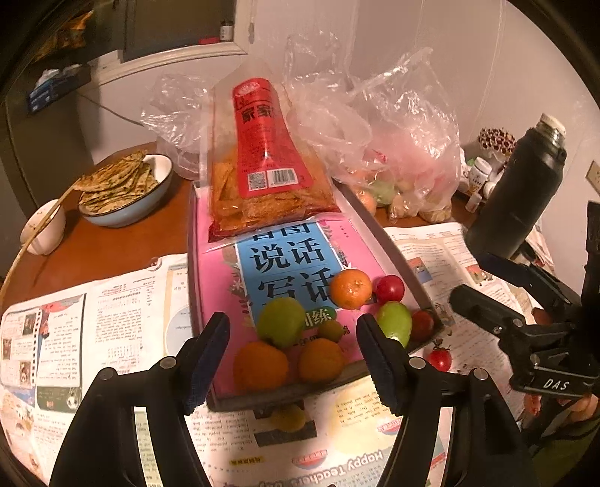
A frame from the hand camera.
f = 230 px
Q1. What is the depth value of the spot at (288, 206) in m?
A1. about 0.281 m

Q2. Camera-to-spot at (411, 173) range in m?
A2. about 0.303 m

Q3. Which sits in front relative to the camera, the spot at (281, 312) or the spot at (484, 335)?
A3. the spot at (281, 312)

